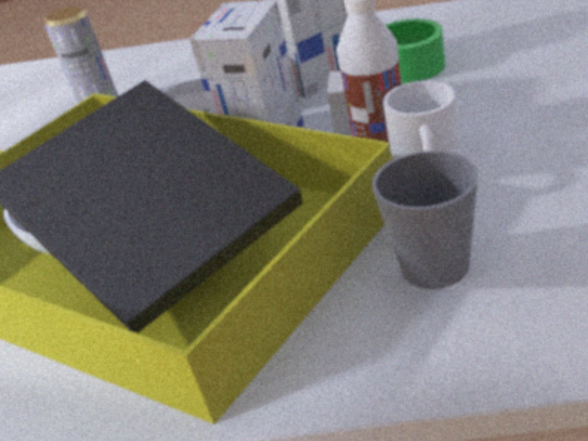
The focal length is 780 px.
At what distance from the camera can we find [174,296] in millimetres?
664

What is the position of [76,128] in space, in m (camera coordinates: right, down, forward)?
(-0.210, -0.089, 0.805)

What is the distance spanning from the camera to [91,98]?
3.142ft

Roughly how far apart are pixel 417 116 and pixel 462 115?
177 mm

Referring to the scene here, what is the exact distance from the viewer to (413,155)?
67.7cm

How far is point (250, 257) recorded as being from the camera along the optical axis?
0.76 m

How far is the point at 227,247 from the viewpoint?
2.230ft

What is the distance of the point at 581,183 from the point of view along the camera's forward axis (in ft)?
2.47

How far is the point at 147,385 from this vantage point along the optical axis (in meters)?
0.62

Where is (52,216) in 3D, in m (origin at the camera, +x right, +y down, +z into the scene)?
(-0.213, -0.003, 0.732)

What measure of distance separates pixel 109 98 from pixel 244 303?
1.433 feet

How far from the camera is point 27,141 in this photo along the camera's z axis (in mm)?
899

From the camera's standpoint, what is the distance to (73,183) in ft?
2.48

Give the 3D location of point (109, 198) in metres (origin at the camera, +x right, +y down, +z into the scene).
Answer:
(-0.165, -0.019, 0.736)
